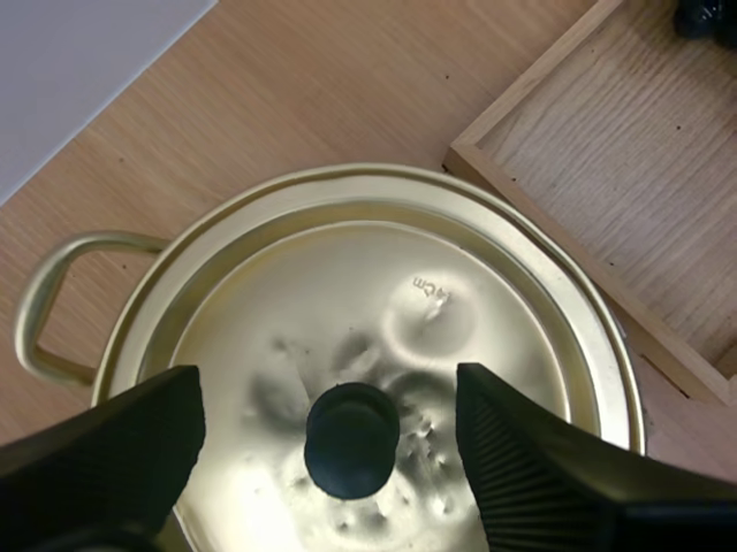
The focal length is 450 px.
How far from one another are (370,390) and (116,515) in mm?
71

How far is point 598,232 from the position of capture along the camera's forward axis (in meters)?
0.21

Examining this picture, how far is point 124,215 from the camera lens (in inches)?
8.78

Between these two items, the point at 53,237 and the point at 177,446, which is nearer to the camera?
the point at 177,446

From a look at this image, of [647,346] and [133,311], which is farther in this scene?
[647,346]

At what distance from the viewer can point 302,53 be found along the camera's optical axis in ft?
0.75

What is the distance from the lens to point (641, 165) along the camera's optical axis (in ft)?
0.69

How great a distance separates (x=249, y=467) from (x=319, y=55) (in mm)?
196

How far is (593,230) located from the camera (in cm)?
20.7

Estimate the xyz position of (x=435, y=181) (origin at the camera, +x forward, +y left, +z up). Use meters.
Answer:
(0.145, -0.019, 0.030)

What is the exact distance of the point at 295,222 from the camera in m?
0.15

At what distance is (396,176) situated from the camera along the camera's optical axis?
0.15m

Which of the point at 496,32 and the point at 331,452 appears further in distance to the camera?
the point at 496,32

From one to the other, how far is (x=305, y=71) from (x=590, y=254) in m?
0.16

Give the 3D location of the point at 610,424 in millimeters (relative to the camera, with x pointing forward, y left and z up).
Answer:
(135, -71, -46)

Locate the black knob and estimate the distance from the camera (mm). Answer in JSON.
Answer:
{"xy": [351, 424], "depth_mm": 112}

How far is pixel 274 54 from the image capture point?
0.23m

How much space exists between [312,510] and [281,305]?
0.06m
